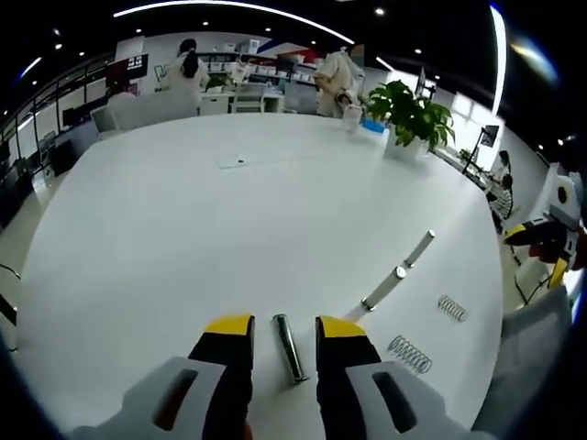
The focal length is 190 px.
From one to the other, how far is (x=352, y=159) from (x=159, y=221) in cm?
50.1

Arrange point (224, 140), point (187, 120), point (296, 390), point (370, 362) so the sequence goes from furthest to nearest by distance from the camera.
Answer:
1. point (187, 120)
2. point (224, 140)
3. point (296, 390)
4. point (370, 362)

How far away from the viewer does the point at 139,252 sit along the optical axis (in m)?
0.172

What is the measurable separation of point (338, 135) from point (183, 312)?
82.8cm

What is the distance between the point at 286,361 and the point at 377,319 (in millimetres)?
98

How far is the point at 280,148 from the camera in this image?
1.541ft

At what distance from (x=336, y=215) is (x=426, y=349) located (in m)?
0.220

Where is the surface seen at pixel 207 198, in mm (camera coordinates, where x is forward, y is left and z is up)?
(263, 118, 44)

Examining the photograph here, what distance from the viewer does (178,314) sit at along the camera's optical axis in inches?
5.36

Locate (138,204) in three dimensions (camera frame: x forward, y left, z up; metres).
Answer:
(0.227, 0.228, 0.037)

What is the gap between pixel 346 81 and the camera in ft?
3.613

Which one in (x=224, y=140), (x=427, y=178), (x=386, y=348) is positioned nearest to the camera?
(x=386, y=348)

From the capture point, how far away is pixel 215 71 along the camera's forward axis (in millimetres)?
3367

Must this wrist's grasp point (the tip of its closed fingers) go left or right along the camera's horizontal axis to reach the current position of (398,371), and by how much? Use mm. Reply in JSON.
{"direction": "right", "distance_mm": 39}

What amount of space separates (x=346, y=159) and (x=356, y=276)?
0.394 metres

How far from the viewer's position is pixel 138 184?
10.44 inches

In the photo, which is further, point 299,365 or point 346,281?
point 346,281

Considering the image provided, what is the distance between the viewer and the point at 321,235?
0.799 ft

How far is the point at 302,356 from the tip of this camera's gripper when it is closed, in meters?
0.046

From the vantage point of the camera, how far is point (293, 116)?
36.39 inches

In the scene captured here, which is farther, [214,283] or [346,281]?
[346,281]

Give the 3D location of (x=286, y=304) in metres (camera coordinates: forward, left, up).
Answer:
(0.166, 0.002, -0.068)

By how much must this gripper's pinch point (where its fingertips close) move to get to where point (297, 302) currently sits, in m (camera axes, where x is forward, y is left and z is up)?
(0.053, -0.004, -0.008)

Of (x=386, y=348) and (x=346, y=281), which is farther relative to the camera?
(x=346, y=281)

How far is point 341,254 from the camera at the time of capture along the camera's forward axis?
0.224m

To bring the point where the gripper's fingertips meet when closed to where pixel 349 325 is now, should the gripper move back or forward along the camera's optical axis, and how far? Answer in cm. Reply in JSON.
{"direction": "back", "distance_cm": 2.1}

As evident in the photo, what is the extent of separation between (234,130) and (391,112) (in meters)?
0.569
